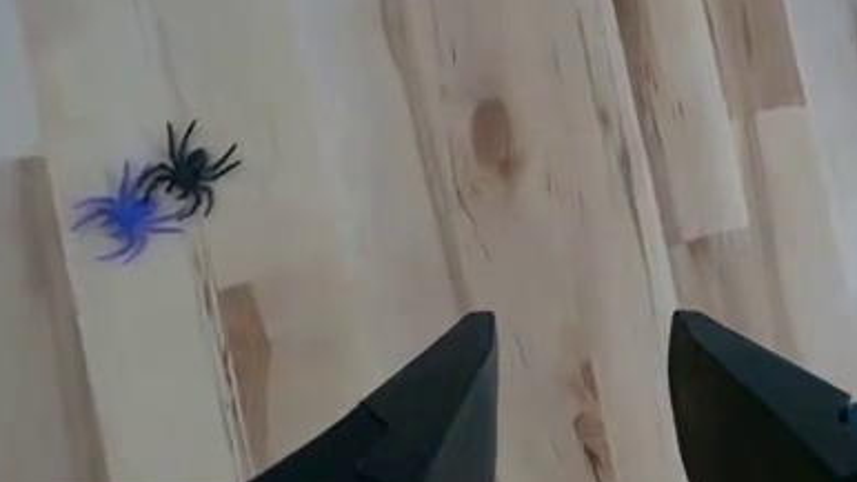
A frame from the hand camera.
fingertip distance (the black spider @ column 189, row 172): 19.9 centimeters
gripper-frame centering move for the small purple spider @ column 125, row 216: 14.9 centimeters to the left, 3.1 centimeters down
